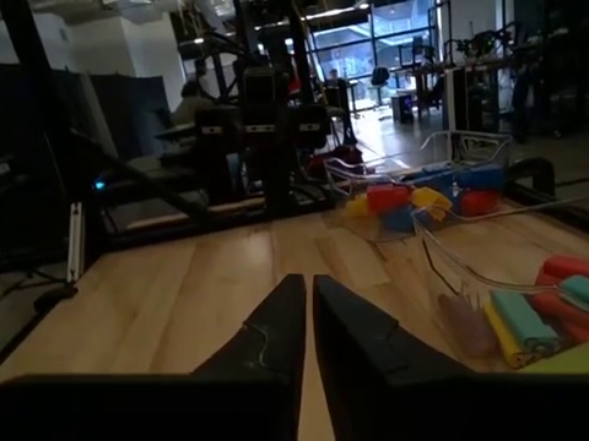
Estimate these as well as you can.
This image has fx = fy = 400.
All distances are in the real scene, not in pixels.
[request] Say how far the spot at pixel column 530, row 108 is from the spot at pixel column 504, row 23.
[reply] 95 centimeters
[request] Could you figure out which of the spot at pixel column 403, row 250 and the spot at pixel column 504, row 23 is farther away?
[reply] the spot at pixel column 504, row 23
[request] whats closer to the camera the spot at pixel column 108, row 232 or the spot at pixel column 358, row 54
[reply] the spot at pixel column 108, row 232
